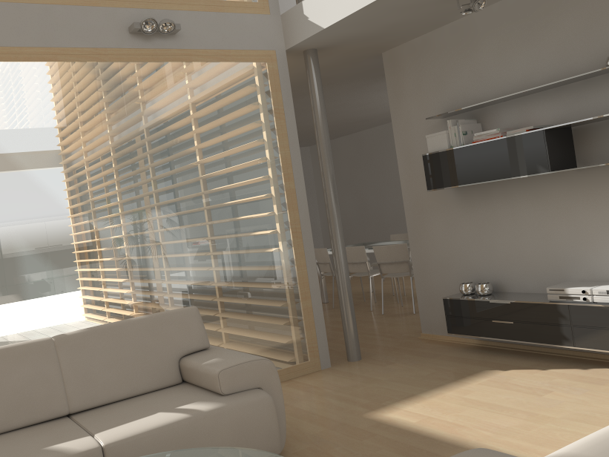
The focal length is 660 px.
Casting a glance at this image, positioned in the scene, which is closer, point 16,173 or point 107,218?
point 16,173

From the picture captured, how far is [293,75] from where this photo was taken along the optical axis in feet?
21.5

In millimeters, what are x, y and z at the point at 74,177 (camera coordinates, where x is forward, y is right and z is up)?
(4520, -1591, 352)

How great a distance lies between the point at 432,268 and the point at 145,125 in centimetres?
283

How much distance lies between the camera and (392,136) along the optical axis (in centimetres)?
1184

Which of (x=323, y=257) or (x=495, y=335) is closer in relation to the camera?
(x=495, y=335)

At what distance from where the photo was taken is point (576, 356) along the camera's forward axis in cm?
483

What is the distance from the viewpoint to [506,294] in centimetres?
522

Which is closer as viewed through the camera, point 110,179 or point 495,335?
point 110,179

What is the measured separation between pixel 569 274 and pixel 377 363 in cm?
167

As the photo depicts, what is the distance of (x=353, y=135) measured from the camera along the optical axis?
12.8m

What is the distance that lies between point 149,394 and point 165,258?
132 cm

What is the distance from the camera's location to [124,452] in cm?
305

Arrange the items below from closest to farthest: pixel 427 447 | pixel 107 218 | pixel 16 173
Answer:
pixel 427 447, pixel 16 173, pixel 107 218

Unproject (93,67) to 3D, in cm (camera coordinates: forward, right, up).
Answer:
(463, -150, 115)

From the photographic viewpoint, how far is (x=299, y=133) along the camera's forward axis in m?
11.6

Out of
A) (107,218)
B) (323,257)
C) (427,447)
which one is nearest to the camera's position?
(427,447)

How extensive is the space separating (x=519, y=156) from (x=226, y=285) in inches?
93.2

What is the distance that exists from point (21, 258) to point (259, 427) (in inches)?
79.9

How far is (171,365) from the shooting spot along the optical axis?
387 centimetres

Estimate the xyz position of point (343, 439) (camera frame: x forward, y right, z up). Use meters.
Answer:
(3.82, 0.22, -1.21)

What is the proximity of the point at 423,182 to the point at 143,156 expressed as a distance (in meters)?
2.52

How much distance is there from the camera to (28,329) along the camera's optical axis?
170 inches
